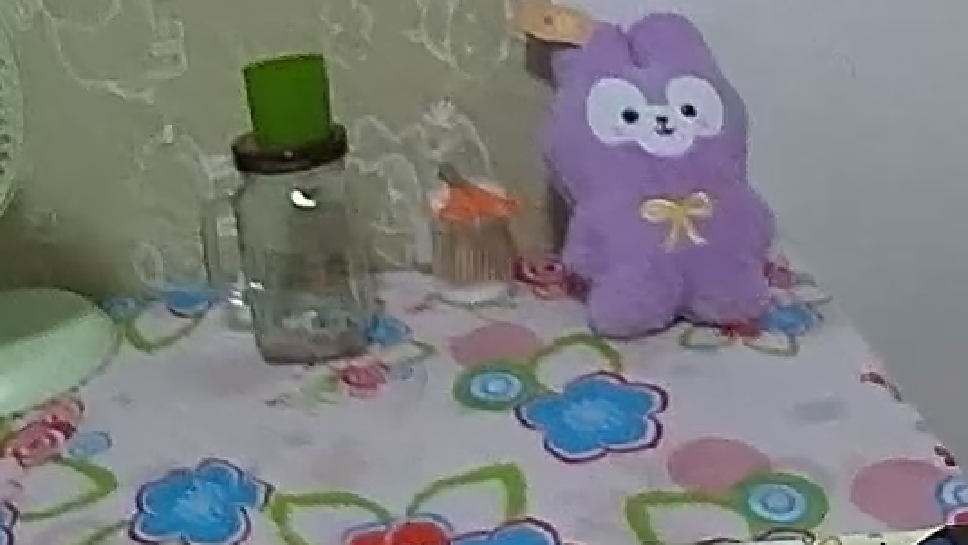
Q1. If an object at the centre and the purple plush toy were listed from left to right, would the purple plush toy be listed after or before the centre object?
A1. after

Q2. Sliding the camera sideways to centre the purple plush toy, which way should it move, right or left?
A2. right

